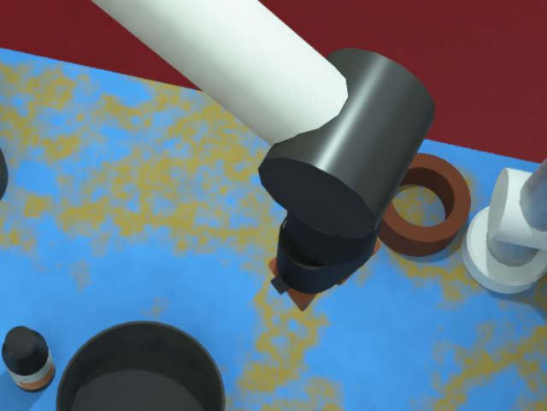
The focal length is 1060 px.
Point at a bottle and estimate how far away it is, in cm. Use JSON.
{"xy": [28, 359], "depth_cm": 107.1}
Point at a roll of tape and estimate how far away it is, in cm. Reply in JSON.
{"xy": [451, 200], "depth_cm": 126.2}
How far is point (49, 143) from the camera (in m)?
1.282
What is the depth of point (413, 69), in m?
2.454
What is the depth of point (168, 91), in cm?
132.6
